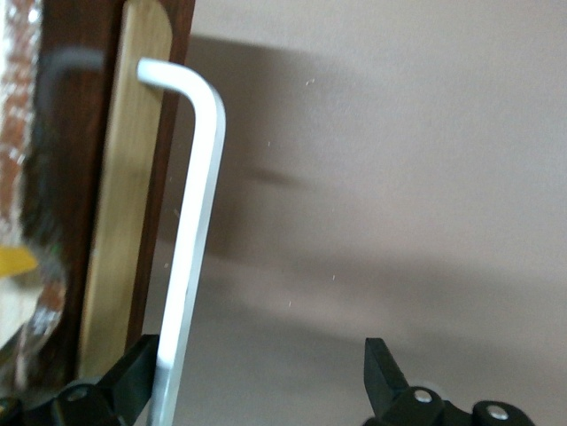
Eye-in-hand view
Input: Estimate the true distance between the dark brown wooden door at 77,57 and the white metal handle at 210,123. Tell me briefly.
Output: About 0.042 m, straight-line.
